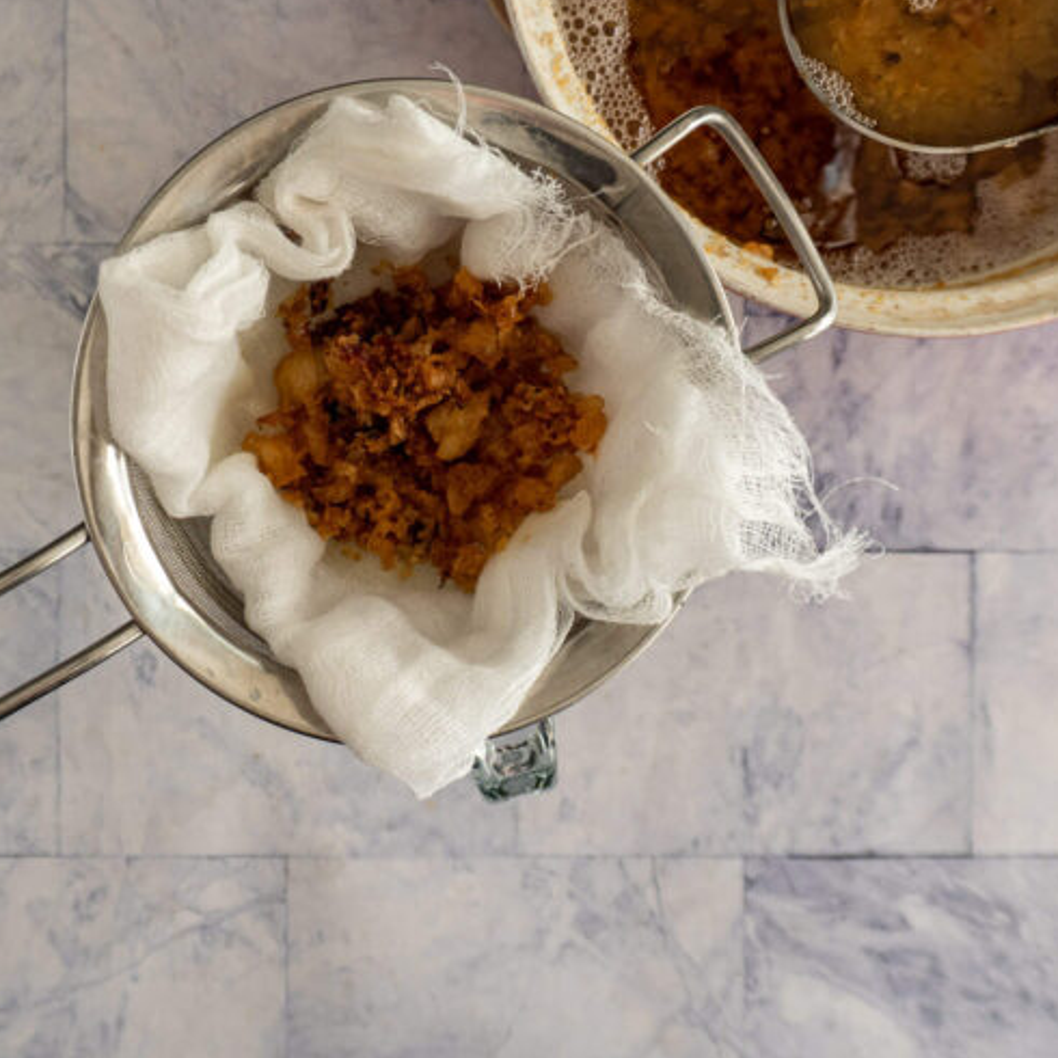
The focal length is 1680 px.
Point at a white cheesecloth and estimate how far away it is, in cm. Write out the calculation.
Location: (568, 558)
Endpoints: (104, 264), (828, 590)
Size in the image = √((828 - 104)² + (590 - 264)²) = 794 px
Physical size ≈ 22.0 cm
Distance from the camera = focal length · physical size / size in the image = 1680 · 22.0 / 794 = 46.5 cm
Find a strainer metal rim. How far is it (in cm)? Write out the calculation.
Location: (128, 484)
Endpoints: (154, 635), (571, 119)
Size in the image = √((571 - 154)² + (635 - 119)²) = 663 px
Physical size ≈ 18.6 cm
Distance from the camera = focal length · physical size / size in the image = 1680 · 18.6 / 663 = 47.1 cm
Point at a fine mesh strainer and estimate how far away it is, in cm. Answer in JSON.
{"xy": [184, 547], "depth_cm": 48.5}
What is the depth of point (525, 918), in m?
0.65
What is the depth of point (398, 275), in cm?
49.4
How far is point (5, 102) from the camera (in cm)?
63.0
